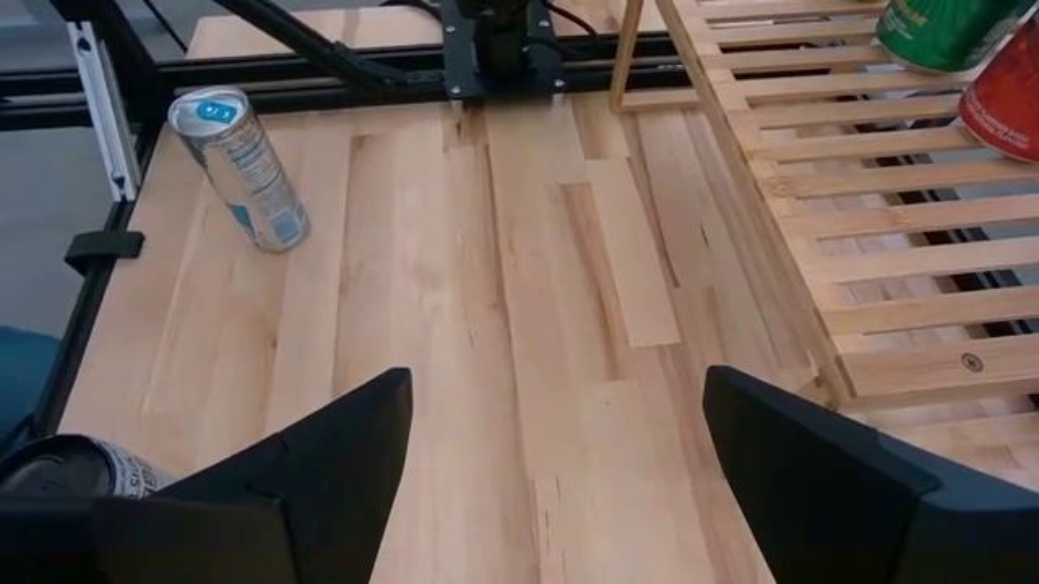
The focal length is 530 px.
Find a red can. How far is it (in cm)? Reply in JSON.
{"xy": [1000, 98], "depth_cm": 27.5}
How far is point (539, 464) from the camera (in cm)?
36.6
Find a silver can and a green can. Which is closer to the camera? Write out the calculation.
Silver can: pixel (215, 122), depth ≈ 34.9 cm
Green can: pixel (939, 34), depth ≈ 30.1 cm
Depths: 30.1 < 34.9
Closer to the camera: green can
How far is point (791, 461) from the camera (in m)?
0.078
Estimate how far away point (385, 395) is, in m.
0.089
